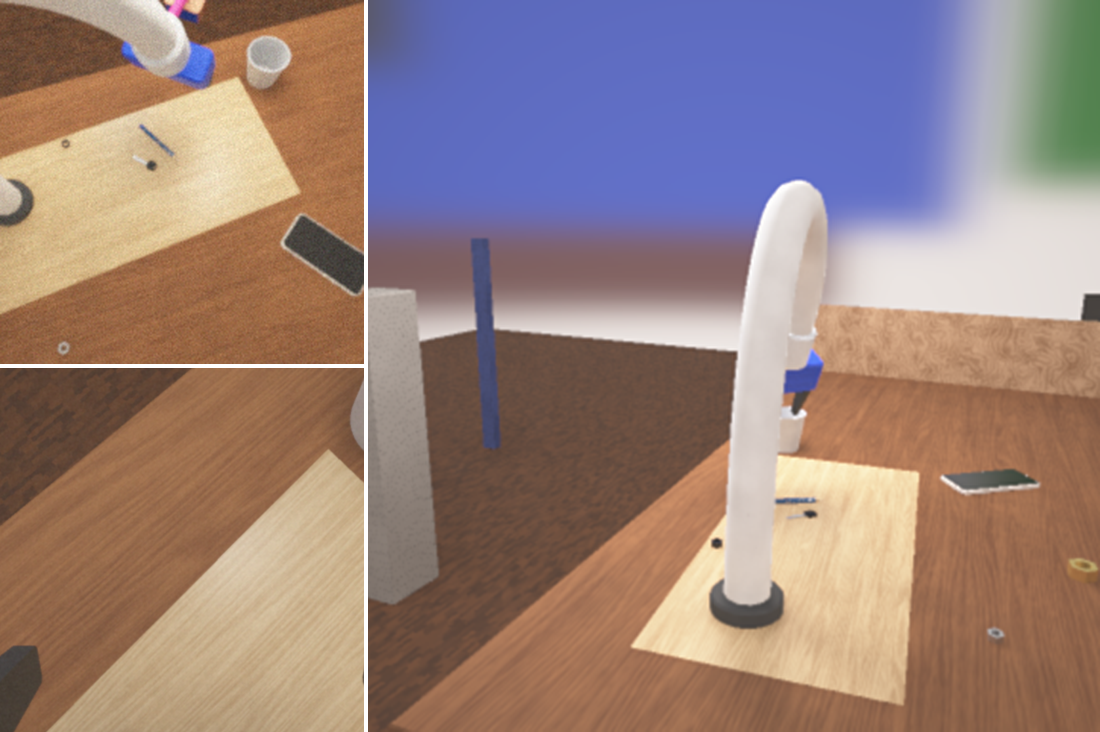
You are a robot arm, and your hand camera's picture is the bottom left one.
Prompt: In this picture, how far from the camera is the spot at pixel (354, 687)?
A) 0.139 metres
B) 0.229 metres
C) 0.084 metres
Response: B

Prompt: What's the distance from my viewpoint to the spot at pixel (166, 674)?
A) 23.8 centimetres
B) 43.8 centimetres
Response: A

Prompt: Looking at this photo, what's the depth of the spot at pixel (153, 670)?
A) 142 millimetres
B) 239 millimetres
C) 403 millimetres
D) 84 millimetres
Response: B

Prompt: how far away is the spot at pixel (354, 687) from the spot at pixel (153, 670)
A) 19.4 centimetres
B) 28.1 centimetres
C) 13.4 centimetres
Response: C

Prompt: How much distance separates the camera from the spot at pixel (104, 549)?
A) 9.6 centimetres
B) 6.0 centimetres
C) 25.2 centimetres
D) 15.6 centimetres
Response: C

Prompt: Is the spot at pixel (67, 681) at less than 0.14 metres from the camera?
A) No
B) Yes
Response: A

